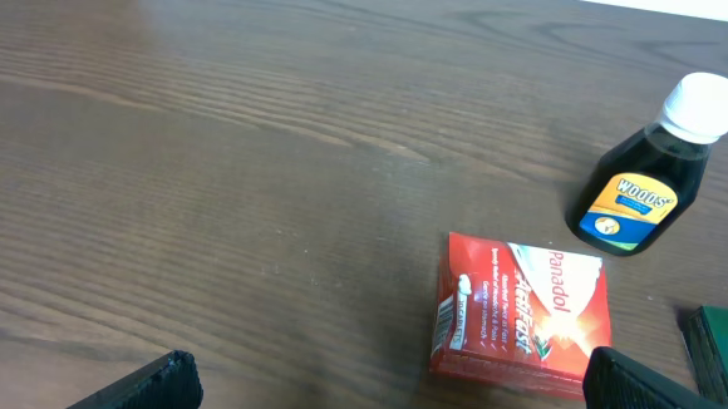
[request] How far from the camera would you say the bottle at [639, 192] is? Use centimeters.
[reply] 22.1 centimeters
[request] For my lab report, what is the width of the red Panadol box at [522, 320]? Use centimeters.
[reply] 8.3 centimeters
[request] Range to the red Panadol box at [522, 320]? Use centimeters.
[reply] 19.5 centimeters
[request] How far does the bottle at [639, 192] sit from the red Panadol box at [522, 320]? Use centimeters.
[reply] 10.1 centimeters
